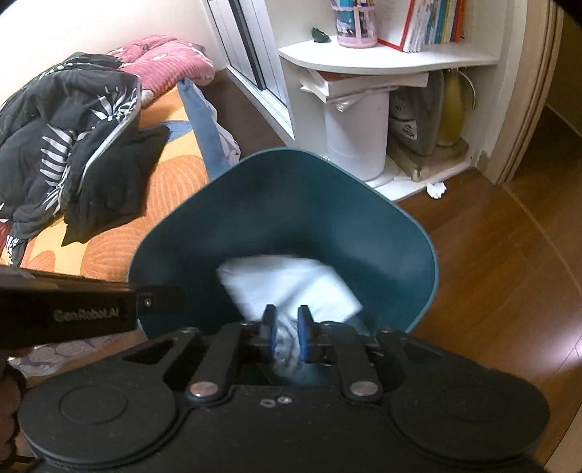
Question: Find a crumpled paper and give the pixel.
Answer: (435, 190)

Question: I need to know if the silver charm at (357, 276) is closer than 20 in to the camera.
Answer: no silver charm visible

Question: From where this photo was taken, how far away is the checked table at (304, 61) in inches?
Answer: no checked table in this image

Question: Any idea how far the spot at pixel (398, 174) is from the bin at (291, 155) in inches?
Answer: 25.0

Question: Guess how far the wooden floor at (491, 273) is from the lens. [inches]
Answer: 23.2

